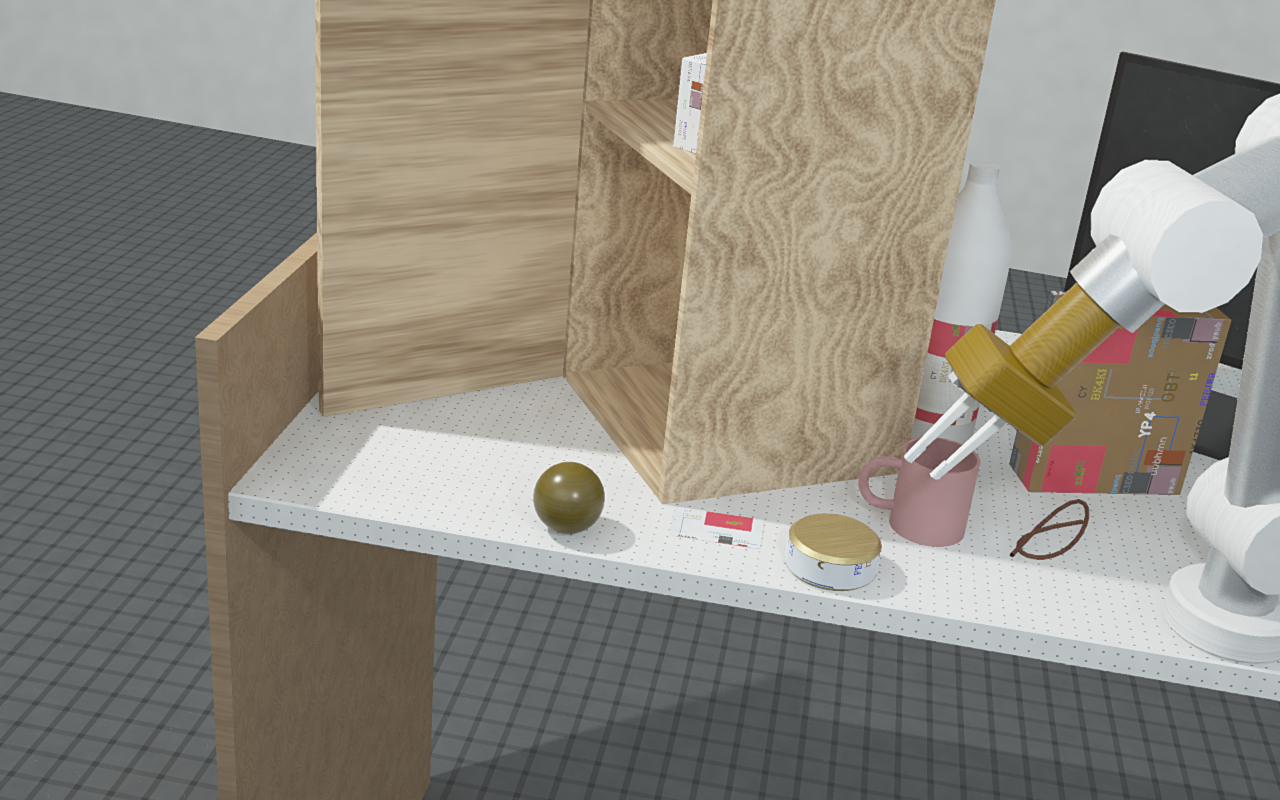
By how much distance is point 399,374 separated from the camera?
1.526 m

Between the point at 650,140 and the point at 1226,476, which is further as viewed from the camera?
the point at 650,140

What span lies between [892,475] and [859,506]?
0.083 meters

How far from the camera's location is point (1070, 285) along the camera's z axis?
5.628ft

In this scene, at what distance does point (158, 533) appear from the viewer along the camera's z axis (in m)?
2.992

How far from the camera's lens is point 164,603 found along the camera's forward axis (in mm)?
2777

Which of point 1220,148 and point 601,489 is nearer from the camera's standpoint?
point 601,489

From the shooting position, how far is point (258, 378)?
1383mm

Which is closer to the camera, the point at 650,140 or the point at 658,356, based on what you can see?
the point at 650,140

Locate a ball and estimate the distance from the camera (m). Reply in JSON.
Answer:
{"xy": [569, 497], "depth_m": 1.302}

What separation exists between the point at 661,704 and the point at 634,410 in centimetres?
120.4

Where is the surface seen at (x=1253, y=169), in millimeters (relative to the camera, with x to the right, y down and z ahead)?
(447, -168, 1055)

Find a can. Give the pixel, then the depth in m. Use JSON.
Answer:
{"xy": [833, 552], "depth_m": 1.287}

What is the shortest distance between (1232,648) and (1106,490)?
28.8 centimetres

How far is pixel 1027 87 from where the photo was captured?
4658mm

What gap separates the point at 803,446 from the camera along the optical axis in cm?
144.1

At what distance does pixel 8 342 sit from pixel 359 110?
8.908 feet

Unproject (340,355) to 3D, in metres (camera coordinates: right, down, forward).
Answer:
(-0.306, -0.045, 1.479)

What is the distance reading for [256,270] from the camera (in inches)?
169.42
